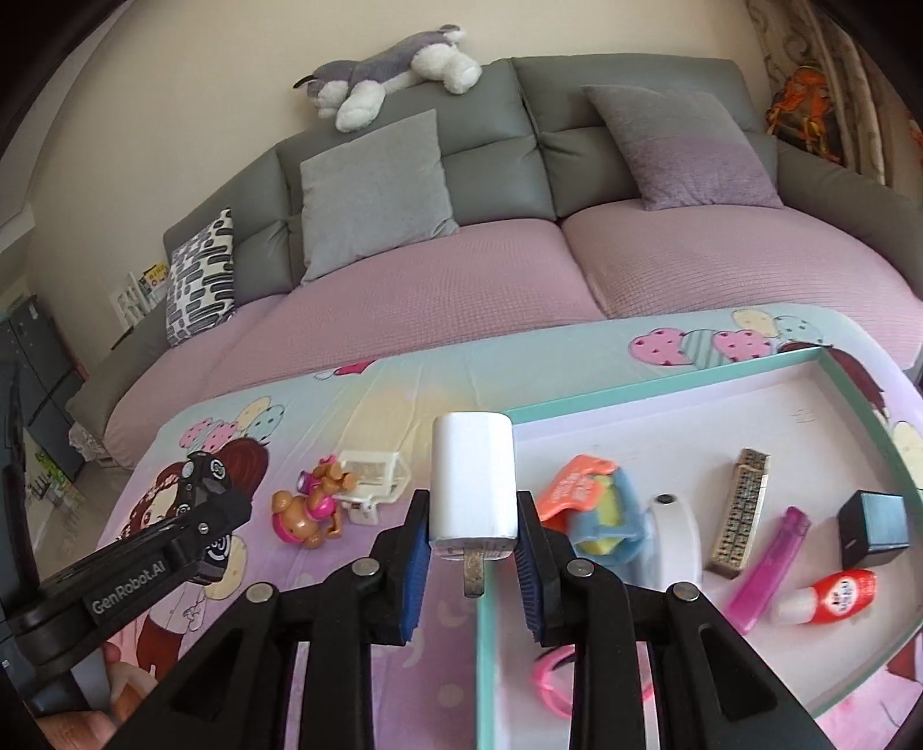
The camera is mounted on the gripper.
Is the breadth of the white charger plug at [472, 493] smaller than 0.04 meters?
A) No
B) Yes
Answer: B) Yes
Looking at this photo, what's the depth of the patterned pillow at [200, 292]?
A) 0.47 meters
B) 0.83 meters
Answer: B) 0.83 meters
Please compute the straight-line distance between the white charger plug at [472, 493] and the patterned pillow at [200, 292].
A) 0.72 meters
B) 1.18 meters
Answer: B) 1.18 meters
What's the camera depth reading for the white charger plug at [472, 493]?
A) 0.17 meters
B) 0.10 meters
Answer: B) 0.10 meters
